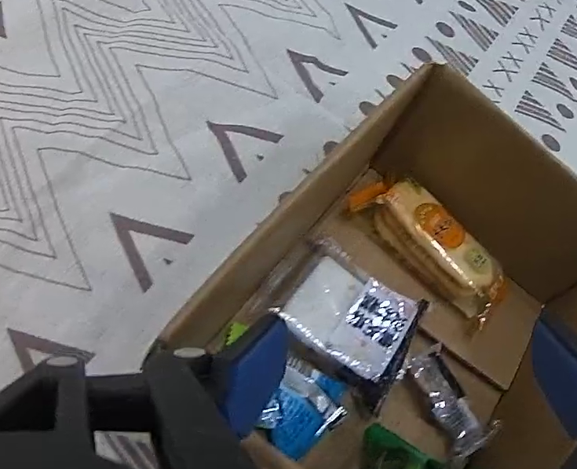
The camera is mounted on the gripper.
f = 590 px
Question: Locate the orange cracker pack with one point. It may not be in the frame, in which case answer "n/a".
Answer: (x=435, y=249)

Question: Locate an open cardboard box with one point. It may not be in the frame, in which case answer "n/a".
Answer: (x=575, y=204)

